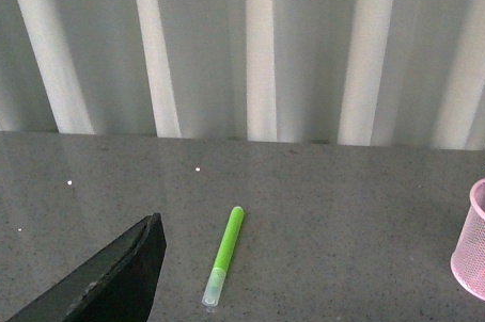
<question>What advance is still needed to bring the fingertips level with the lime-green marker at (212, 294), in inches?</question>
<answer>8.0</answer>
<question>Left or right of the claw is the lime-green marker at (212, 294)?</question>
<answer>left</answer>
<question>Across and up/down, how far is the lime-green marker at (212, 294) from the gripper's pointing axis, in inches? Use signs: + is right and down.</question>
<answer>[-3.4, 10.3]</answer>
